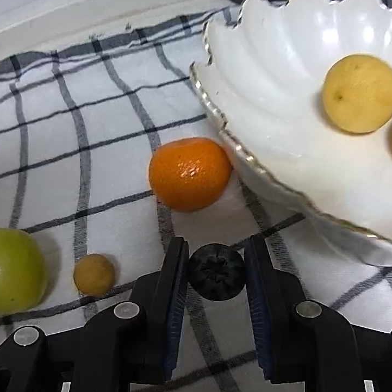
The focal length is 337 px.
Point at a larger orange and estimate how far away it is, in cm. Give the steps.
Position in the image: (190, 173)
Opposite edges: (181, 139), (199, 209)
Span in pixels = √((199 − 181)² + (209 − 139)²) = 72 px
Actual span ≈ 4.1 cm
Depth = focal length × actual span / span in pixels = 337 × 4.1 / 72 = 19.2 cm
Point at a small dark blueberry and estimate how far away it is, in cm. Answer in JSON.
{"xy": [216, 271], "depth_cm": 11.3}
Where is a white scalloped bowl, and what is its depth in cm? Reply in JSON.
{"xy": [265, 67], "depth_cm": 26.4}
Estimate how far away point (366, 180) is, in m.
0.203
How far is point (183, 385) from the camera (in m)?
0.131
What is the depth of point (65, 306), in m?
0.160
